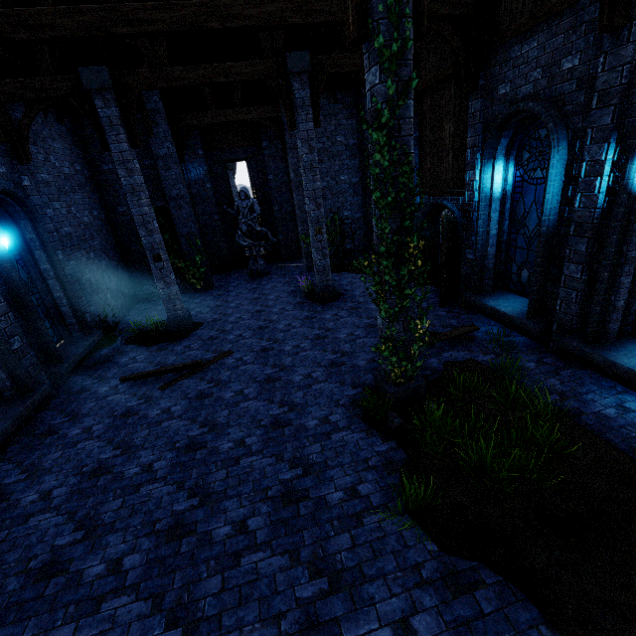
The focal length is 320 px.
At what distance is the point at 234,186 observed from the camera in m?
37.0

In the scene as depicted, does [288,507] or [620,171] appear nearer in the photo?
[288,507]

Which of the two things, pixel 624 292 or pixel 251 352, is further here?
pixel 251 352

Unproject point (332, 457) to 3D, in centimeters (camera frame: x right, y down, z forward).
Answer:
(22, 214, 488)

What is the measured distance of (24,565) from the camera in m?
3.96

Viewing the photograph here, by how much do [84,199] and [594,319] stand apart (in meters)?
14.9

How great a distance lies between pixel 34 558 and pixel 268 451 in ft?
10.3

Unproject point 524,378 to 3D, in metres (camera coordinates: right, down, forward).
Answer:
(3.76, 1.10, 5.80)

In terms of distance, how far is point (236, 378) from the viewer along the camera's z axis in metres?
7.34

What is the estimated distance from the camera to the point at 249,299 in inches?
493

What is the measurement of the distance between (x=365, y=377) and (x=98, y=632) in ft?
16.8

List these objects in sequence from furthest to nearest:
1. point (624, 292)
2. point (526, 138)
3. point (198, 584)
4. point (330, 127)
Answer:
point (330, 127) → point (526, 138) → point (624, 292) → point (198, 584)

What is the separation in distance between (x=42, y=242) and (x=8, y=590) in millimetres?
7746

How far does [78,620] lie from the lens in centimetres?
335

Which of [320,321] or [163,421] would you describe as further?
[320,321]

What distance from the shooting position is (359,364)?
720 centimetres

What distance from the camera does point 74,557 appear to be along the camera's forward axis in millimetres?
3969

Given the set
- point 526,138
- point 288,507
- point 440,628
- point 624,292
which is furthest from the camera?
point 526,138

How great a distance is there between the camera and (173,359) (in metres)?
8.63

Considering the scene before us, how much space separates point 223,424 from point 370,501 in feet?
9.96

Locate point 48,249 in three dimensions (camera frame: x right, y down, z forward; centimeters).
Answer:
(-710, -179, 837)

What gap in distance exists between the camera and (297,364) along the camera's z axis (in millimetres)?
7547

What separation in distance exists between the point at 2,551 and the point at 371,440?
5.19 meters
